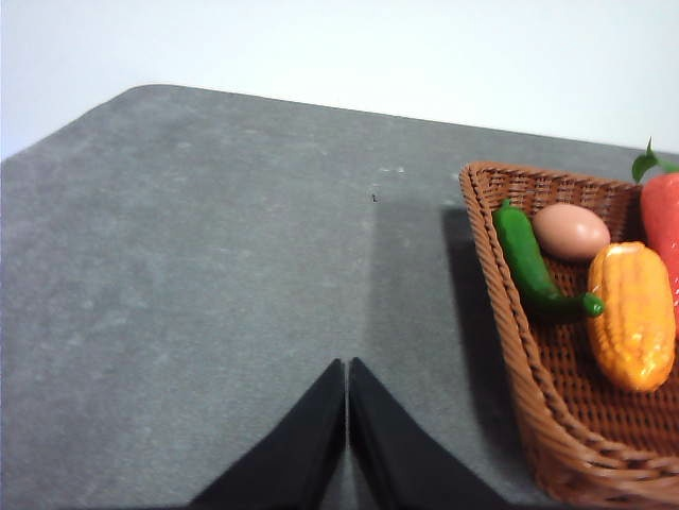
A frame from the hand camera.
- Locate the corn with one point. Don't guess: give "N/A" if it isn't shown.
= (x=633, y=315)
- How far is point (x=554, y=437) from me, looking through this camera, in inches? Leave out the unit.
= 7.3
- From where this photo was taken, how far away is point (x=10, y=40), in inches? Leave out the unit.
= 26.7
